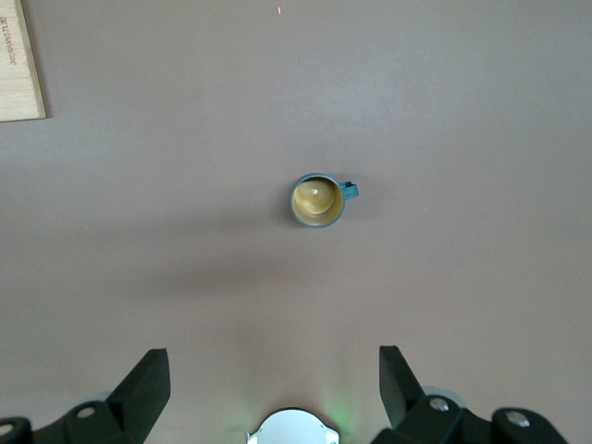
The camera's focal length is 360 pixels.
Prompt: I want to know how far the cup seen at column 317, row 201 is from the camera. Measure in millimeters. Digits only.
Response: 631

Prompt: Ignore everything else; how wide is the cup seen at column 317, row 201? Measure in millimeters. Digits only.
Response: 95

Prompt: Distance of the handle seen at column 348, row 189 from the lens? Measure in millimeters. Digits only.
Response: 592

